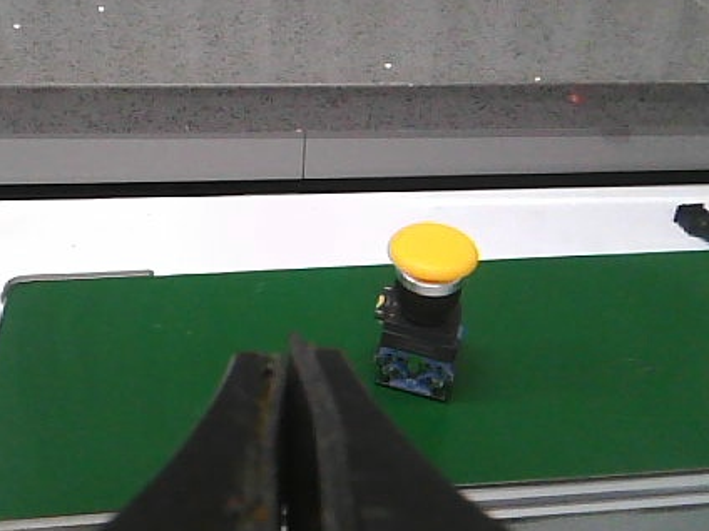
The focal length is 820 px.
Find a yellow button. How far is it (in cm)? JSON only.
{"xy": [432, 252], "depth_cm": 35.2}
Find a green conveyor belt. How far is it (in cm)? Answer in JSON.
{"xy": [636, 363], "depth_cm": 40.0}
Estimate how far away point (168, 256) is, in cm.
57.9
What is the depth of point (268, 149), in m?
0.629
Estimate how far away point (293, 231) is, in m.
0.606
